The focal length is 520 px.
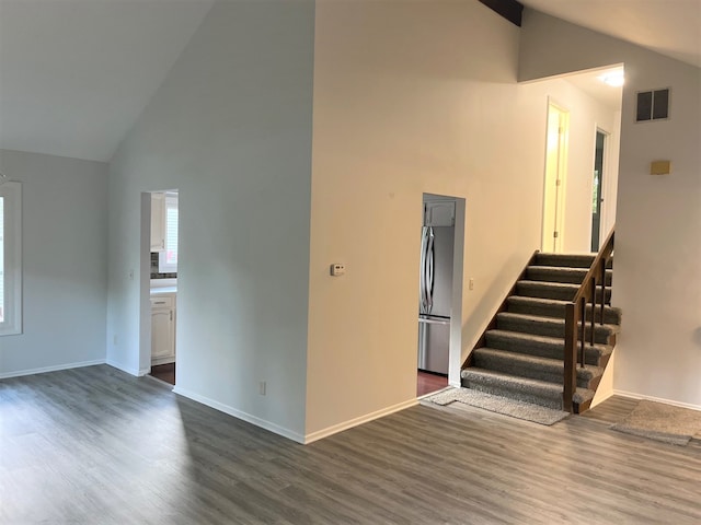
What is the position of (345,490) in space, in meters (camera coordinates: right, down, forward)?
(-0.03, 1.36, 3.09)

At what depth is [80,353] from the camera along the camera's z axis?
5848mm

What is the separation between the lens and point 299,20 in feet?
12.2

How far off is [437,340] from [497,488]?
2.65 meters

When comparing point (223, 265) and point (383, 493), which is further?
point (223, 265)

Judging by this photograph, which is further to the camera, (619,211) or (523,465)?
(619,211)

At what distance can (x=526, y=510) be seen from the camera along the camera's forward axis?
291 centimetres

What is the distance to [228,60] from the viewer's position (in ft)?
14.3

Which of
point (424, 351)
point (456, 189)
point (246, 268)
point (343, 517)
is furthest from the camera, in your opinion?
point (424, 351)

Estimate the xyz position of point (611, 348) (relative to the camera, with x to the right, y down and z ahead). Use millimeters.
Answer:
(2560, 843, 5082)

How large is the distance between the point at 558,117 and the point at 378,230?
4101 mm

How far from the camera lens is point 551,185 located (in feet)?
22.3

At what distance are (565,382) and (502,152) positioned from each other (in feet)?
8.14

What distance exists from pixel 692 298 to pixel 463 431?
2611 mm

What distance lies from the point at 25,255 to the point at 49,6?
2.65 meters

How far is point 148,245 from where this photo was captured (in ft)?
18.0

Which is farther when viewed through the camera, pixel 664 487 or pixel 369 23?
pixel 369 23

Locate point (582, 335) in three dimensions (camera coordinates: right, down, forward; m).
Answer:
(2.10, 0.66, 4.70)

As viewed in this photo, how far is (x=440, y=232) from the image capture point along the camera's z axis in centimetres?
566

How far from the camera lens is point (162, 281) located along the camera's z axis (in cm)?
681

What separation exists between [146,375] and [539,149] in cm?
515

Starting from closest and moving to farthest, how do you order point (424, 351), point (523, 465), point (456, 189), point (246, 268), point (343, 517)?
point (343, 517), point (523, 465), point (246, 268), point (456, 189), point (424, 351)

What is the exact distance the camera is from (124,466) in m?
3.36
